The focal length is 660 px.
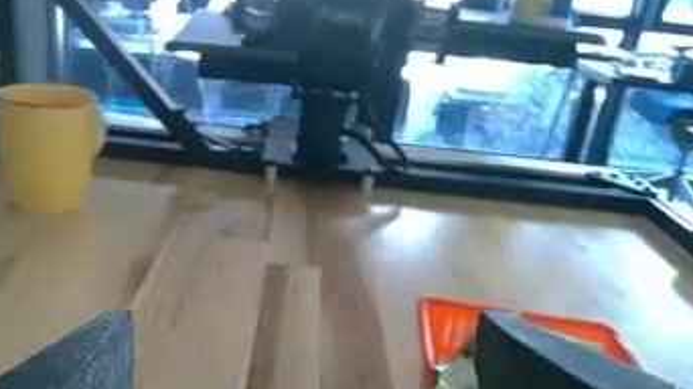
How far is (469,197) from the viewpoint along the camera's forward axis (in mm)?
771

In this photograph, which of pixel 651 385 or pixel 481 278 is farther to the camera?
pixel 481 278

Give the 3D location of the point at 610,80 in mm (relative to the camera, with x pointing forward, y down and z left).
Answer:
(2729, -439, -1005)

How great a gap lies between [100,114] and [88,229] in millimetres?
106

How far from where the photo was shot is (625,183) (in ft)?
2.777

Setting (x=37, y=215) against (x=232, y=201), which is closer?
(x=37, y=215)

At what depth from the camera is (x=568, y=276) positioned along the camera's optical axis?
0.602 metres

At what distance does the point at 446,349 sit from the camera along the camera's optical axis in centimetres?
39.2

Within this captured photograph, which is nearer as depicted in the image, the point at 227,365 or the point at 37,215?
the point at 227,365

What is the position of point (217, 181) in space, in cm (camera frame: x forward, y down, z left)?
(70.2, -1.4, 14.0)

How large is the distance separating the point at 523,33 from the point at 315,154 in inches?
25.81

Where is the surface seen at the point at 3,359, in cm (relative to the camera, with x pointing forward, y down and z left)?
(35.6, 9.6, 20.1)

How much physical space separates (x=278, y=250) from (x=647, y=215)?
46.0 centimetres

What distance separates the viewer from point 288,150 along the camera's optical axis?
74.0 cm

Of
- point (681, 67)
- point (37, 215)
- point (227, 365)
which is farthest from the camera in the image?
point (681, 67)

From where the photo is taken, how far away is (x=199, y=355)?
1.299 ft

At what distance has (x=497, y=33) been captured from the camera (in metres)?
1.238

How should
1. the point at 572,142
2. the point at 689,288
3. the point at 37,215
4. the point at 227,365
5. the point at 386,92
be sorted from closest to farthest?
1. the point at 227,365
2. the point at 37,215
3. the point at 689,288
4. the point at 386,92
5. the point at 572,142

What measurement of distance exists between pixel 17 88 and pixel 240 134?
0.280 metres

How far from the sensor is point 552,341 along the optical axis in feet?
0.315

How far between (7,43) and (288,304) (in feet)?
1.488

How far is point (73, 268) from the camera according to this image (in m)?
0.473

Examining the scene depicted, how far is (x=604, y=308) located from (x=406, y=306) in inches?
6.58
